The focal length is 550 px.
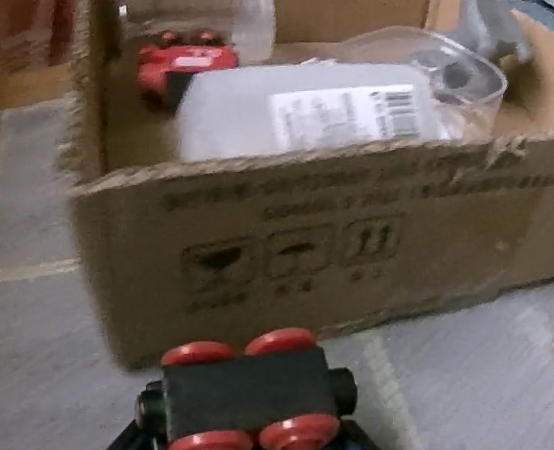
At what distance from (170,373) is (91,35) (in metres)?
0.183

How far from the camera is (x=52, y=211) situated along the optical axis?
0.236 meters

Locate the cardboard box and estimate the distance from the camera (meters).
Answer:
[369,243], 0.167 meters

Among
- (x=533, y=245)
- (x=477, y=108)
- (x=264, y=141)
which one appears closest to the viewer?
(x=264, y=141)

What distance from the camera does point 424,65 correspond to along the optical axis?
24.9 cm

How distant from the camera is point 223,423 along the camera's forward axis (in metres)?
0.114

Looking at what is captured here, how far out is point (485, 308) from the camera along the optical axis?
207 mm

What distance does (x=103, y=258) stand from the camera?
0.139 m

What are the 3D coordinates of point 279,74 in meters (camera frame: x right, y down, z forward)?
(0.001, -0.049, 0.175)

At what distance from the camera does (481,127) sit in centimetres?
25.5

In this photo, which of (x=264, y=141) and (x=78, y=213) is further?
(x=264, y=141)

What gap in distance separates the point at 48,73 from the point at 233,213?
0.900 ft

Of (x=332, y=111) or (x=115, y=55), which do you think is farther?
(x=115, y=55)

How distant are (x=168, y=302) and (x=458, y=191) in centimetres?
9.4

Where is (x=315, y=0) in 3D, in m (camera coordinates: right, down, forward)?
(0.028, -0.157, 0.359)

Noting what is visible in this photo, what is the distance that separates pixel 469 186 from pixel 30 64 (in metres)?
0.730

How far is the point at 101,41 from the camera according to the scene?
30.2 centimetres

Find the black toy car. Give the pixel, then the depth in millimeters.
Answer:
(249, 408), 117 millimeters

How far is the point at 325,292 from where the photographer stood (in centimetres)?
17.6
